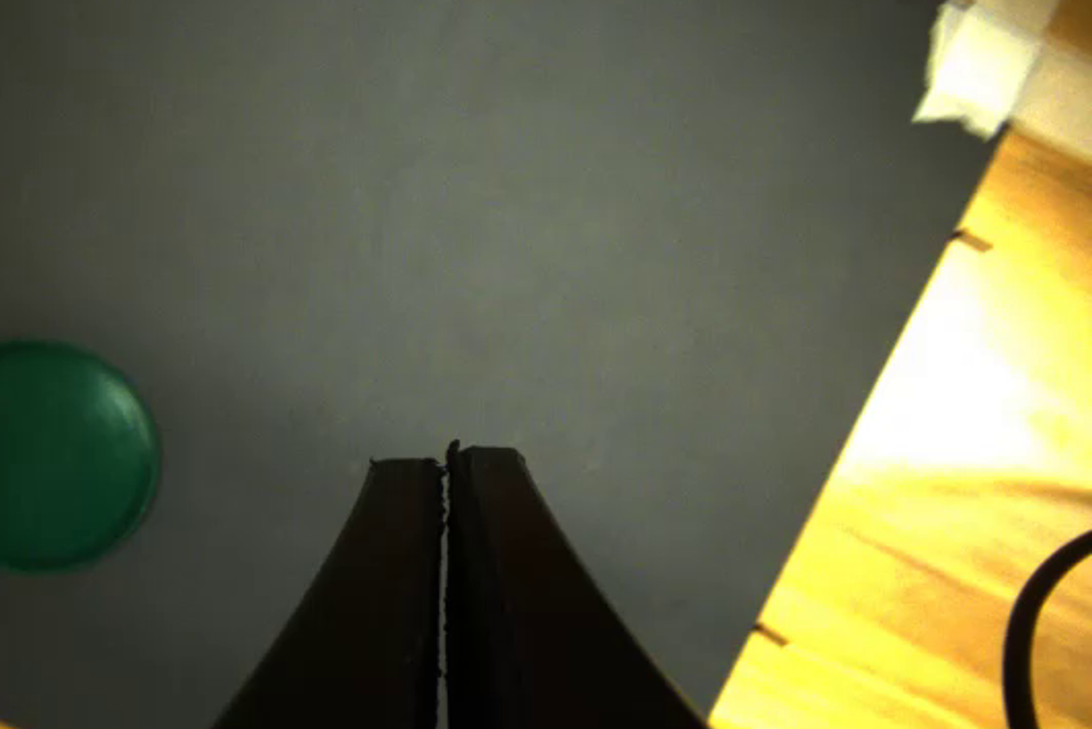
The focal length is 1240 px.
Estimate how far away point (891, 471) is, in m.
0.369
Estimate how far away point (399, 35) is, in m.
0.349
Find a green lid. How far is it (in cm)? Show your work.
Pixel: (35, 438)
Opposite edges: (36, 341), (36, 569)
Apparent size = 569 − 341 = 228 px
Real size ≈ 6.5 cm
Distance from the camera = focal length × real size ÷ apparent size = 1240 × 6.5 ÷ 228 = 35.4 cm
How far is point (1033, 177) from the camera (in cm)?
36.4
